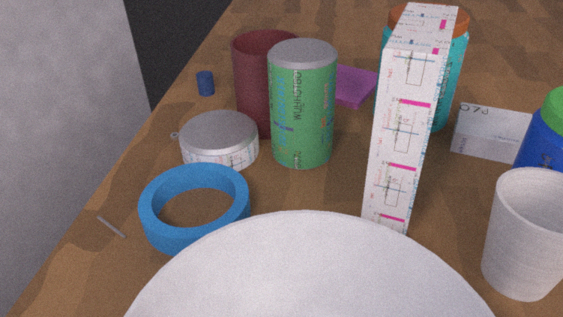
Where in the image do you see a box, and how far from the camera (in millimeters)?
[405, 111], 260 millimeters

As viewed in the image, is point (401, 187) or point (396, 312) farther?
point (401, 187)

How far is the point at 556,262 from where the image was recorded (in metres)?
0.265

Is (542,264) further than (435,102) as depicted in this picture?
Yes

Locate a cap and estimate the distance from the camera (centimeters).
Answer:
[205,83], 54.6 centimeters

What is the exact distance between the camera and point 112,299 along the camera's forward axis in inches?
12.27

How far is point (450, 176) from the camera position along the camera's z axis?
41.5cm

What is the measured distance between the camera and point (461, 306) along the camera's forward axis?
22.8cm

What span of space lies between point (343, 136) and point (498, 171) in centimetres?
16.5

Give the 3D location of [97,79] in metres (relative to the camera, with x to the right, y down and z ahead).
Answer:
(-0.454, -0.195, 0.982)

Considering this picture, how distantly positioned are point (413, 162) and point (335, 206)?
12.0 cm

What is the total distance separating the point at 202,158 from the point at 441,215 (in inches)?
9.17

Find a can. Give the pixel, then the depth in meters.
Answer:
(220, 139), 0.416 meters

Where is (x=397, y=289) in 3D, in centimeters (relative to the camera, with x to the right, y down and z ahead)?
(7.4, 8.4, 26.2)

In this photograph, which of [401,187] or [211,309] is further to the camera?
[401,187]

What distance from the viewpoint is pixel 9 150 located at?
2.376 ft

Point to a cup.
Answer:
(532,249)

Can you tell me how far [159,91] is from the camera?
7.350 feet

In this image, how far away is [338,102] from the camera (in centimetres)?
53.0

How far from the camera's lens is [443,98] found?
1.444ft

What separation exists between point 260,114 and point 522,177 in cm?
26.0
